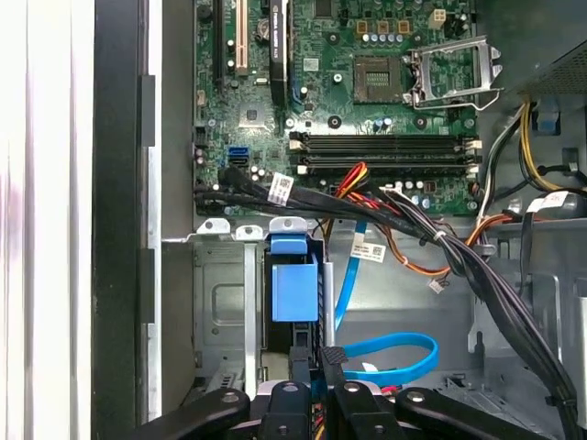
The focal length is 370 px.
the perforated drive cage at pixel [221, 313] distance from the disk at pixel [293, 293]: 16.9 centimeters
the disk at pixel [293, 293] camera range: 16.8 centimeters
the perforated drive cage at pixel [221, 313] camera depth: 31.8 centimeters
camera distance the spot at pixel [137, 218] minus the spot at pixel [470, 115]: -16.3 centimeters
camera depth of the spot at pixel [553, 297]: 23.1 centimeters
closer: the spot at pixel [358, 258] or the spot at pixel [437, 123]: the spot at pixel [358, 258]
